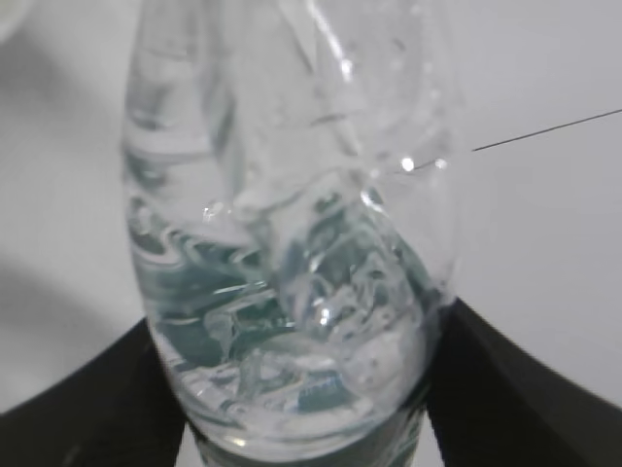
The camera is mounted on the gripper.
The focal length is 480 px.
The spot at pixel <541, 194> is farther from the camera than the spot at pixel <179, 383> by 313 millimetres.
The distance between the camera and the spot at pixel <115, 257> comes out to 224 millimetres.
The depth of the spot at pixel <14, 34> is 206 millimetres.
The distance from the spot at pixel <14, 34> to the spot at pixel <117, 238> is 98 millimetres.
